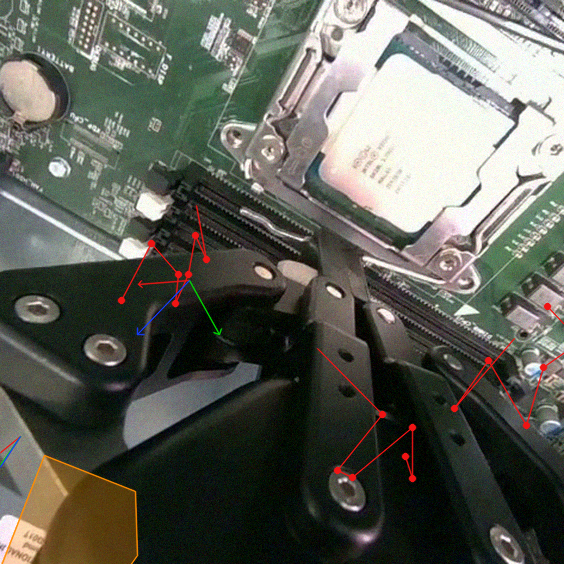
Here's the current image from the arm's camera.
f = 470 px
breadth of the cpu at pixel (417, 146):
0.045 m.
